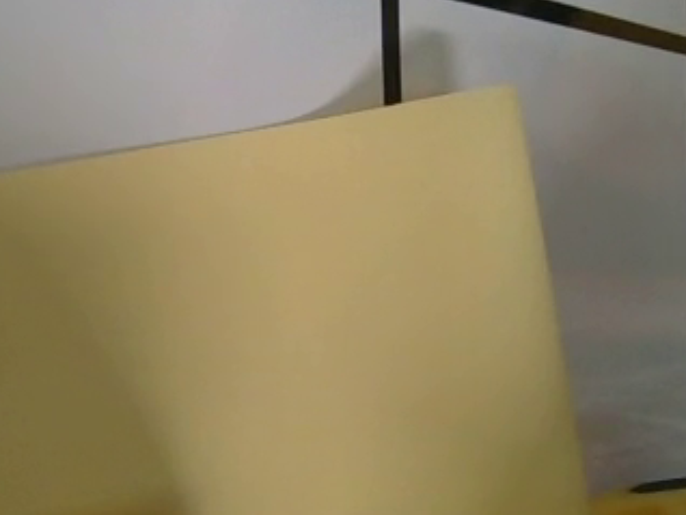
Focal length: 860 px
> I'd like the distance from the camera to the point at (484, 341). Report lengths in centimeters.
12.6 centimeters.
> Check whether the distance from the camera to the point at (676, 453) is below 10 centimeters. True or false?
False.
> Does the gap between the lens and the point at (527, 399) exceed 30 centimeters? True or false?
False.
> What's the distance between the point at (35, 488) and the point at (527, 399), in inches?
2.9 inches.
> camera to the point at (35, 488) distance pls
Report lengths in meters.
0.083 meters.
